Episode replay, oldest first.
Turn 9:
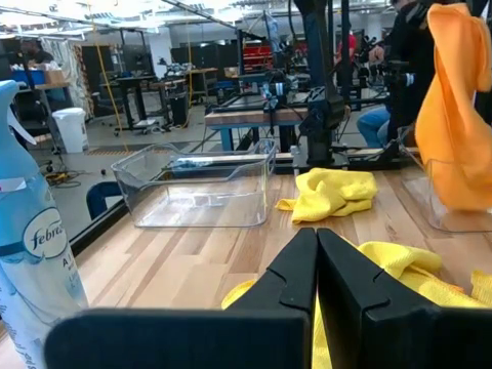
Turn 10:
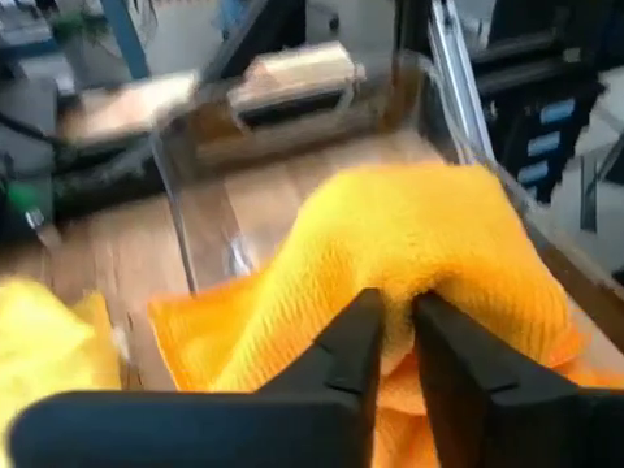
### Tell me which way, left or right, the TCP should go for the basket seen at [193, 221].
Left!

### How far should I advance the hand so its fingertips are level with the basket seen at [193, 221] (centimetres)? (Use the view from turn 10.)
Around 20 cm to go.

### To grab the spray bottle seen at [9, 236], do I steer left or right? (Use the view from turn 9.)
Confirmed: left.

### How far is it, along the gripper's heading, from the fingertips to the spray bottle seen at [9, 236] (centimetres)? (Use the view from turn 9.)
Approx. 12 cm.

